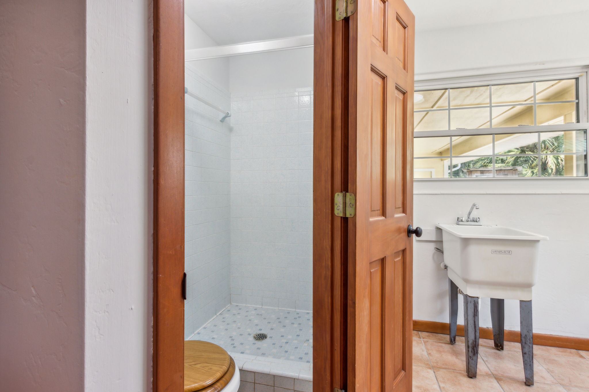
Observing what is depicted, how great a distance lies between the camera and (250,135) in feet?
7.77

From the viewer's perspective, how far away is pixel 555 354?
1792 mm

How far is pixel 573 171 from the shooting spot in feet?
6.31

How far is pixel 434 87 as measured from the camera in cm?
215

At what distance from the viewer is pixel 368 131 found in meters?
1.02

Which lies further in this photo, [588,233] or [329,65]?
[588,233]

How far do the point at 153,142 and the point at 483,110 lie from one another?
2.38 m

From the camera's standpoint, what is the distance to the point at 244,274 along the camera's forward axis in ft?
7.83

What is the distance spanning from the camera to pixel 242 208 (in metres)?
2.39

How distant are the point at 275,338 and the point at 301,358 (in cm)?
29

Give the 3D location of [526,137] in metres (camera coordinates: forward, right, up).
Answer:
(2.01, 1.66, 0.42)

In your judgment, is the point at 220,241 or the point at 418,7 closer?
the point at 418,7

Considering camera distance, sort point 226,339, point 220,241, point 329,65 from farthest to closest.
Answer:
point 220,241
point 226,339
point 329,65

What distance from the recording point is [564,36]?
6.22 feet

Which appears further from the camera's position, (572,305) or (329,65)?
(572,305)

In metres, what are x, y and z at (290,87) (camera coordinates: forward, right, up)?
(2.29, -0.03, 0.89)

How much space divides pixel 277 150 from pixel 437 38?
1457 millimetres

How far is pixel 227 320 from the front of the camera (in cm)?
211

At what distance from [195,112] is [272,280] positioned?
1443 mm

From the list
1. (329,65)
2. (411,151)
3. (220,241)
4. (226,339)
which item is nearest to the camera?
(329,65)

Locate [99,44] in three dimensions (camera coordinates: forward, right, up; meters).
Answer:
(0.40, -0.28, 0.22)

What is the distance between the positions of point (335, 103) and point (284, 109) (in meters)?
1.35

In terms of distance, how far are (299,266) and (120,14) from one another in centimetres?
206
